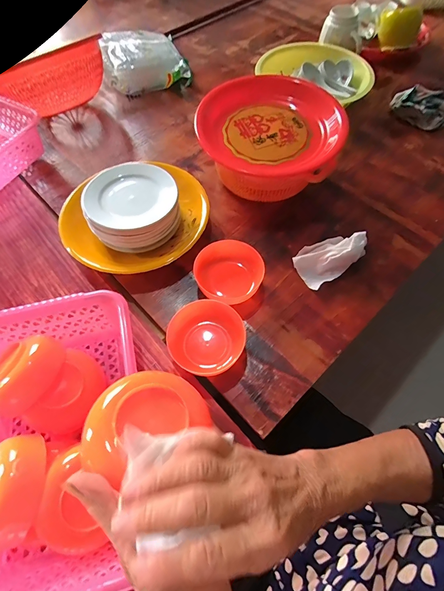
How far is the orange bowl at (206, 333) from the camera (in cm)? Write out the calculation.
Edges: (165, 338), (246, 338)
Physical span ≈ 11.3 cm
Span in the image = 246 − 165 = 81 px
Focal length ≈ 310 px
Distance = focal length × physical span ÷ span in the image = 310 × 11.3 ÷ 81 = 43.2 cm
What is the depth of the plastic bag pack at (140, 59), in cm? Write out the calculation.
Edges: (102, 66), (189, 66)
Physical span ≈ 21.3 cm
Span in the image = 189 − 102 = 87 px
Distance = focal length × physical span ÷ span in the image = 310 × 21.3 ÷ 87 = 75.9 cm
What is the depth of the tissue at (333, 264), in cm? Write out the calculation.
Edges: (298, 275), (366, 234)
Physical span ≈ 12.5 cm
Span in the image = √((366 − 298)² + (275 − 234)²) = 79 px
Distance = focal length × physical span ÷ span in the image = 310 × 12.5 ÷ 79 = 49.1 cm
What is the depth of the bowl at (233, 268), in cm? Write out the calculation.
Edges: (192, 272), (265, 272)
Physical span ≈ 11.1 cm
Span in the image = 265 − 192 = 73 px
Distance = focal length × physical span ÷ span in the image = 310 × 11.1 ÷ 73 = 47.1 cm
